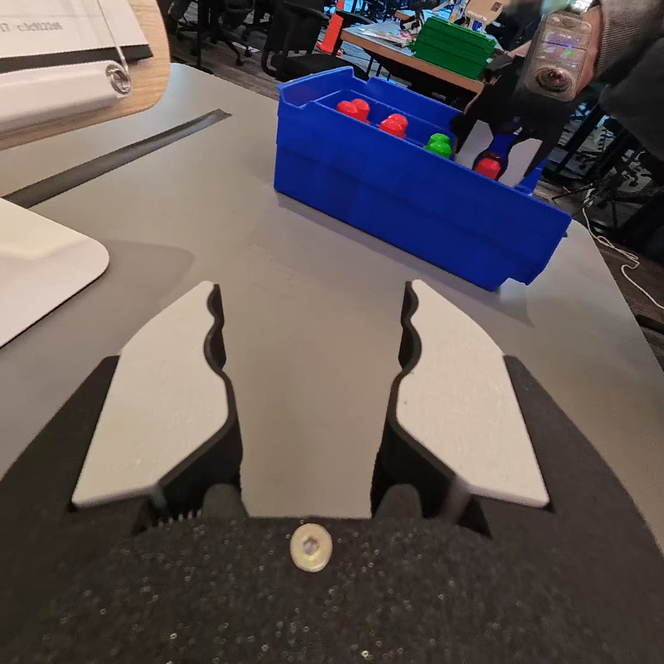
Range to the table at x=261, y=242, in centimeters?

Approx. 31.2 cm.

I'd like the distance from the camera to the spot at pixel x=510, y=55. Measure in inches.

Approx. 12.7 in.

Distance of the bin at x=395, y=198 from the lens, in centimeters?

Approx. 33.1 cm.

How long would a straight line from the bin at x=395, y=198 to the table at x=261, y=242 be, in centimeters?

Approx. 13.6 cm.

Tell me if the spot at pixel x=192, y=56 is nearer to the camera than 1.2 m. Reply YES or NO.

NO.

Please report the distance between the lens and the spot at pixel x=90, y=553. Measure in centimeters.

Approx. 5.3 cm.

